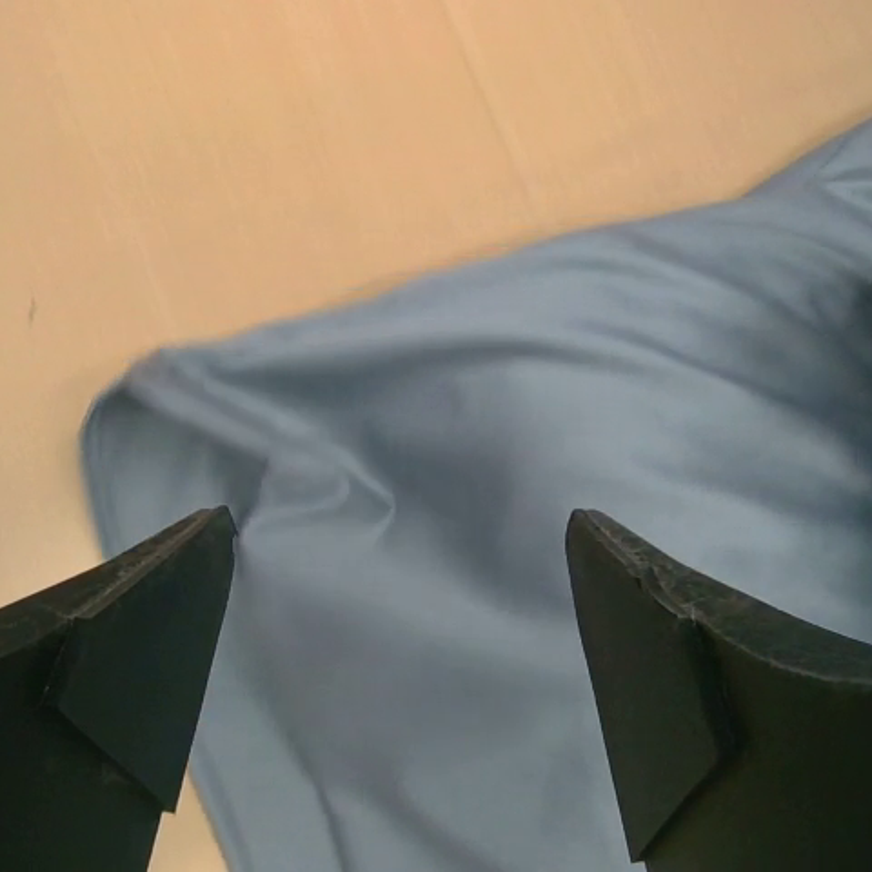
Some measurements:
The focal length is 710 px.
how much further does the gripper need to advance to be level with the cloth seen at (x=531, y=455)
approximately 13.0 cm
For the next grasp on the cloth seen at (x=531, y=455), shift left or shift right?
right
